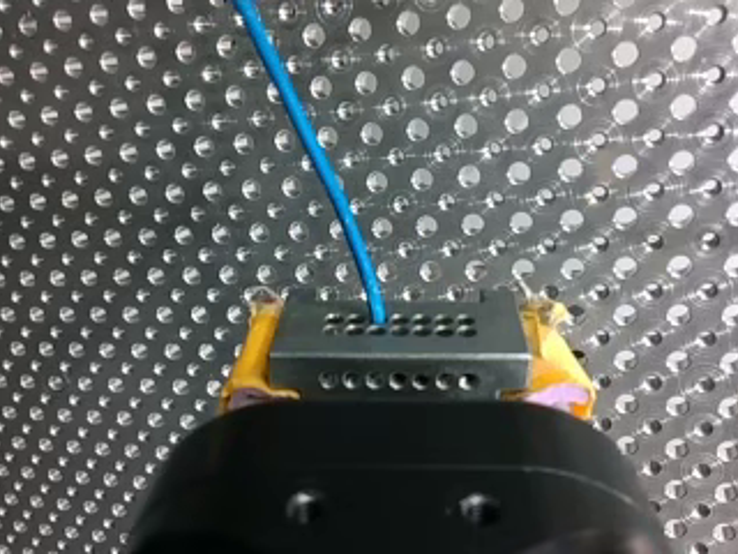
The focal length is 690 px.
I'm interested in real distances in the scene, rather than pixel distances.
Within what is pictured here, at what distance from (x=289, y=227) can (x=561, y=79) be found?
135 millimetres

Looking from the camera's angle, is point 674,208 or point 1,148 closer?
point 674,208

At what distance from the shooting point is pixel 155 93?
0.326 meters

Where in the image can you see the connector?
(395, 335)

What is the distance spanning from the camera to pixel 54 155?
354mm

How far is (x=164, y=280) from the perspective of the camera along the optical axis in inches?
13.99

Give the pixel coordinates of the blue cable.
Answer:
[314,148]

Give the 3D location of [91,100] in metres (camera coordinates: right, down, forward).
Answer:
(-0.130, -0.083, 0.337)

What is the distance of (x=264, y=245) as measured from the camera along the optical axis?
0.328 m

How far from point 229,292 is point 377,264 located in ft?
0.261

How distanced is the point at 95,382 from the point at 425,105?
239 mm

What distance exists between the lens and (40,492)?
429mm

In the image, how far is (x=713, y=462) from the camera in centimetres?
28.4

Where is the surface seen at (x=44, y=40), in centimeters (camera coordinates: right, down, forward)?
(-15.2, -11.1, 33.9)

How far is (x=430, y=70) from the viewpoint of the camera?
0.911 feet

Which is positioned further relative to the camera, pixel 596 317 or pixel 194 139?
pixel 194 139

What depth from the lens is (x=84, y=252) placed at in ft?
1.195

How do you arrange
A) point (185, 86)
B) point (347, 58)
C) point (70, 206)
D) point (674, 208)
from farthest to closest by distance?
point (70, 206)
point (185, 86)
point (347, 58)
point (674, 208)
